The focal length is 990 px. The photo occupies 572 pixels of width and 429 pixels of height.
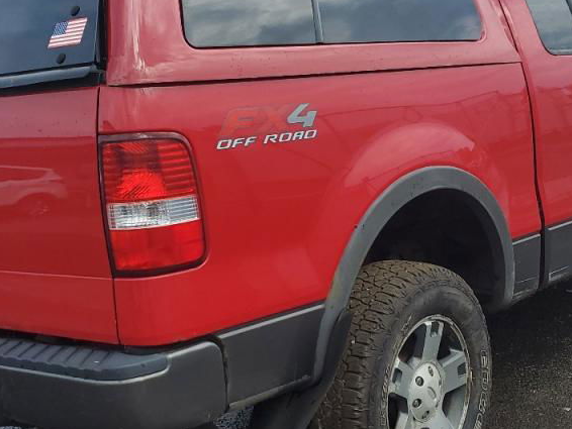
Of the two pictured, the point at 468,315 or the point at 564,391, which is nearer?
the point at 468,315

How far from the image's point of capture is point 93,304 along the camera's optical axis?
2511 millimetres

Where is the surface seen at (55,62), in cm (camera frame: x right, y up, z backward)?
(-61, 40, -257)

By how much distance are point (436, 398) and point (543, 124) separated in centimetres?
124

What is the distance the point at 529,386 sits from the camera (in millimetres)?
4286

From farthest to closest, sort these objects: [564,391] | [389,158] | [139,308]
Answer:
[564,391] > [389,158] > [139,308]

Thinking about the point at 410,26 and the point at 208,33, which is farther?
the point at 410,26

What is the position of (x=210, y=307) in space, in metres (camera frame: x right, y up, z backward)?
(-0.19, -0.24, -2.53)

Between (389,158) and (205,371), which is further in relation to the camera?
(389,158)

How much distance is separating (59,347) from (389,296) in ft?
3.28

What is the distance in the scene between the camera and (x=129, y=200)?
7.94 feet

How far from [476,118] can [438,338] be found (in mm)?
802

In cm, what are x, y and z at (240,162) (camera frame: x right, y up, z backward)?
(-12, 14, -258)

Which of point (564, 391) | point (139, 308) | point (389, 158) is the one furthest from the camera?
point (564, 391)

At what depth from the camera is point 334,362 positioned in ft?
9.22

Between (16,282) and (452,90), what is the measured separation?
160 centimetres

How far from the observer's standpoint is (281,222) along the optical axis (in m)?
2.70

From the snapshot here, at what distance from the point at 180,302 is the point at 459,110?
139 centimetres

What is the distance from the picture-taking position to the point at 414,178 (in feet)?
10.2

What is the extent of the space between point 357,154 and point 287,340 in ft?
1.99

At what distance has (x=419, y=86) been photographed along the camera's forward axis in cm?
324

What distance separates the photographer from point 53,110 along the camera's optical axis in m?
2.52

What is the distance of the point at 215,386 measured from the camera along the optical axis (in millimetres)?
2556
